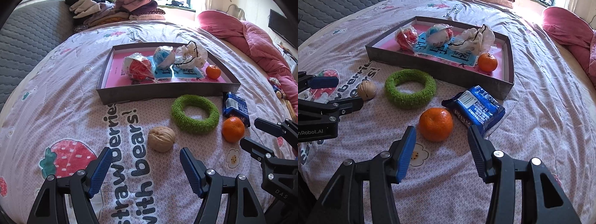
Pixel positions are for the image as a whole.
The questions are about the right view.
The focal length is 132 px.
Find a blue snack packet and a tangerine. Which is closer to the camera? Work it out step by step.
Blue snack packet: pixel (474, 108), depth ≈ 16.1 cm
Tangerine: pixel (435, 124), depth ≈ 13.7 cm
Depths: 13.7 < 16.1
Closer: tangerine
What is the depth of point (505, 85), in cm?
18.6
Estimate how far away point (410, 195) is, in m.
0.11
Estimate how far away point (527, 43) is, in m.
0.37
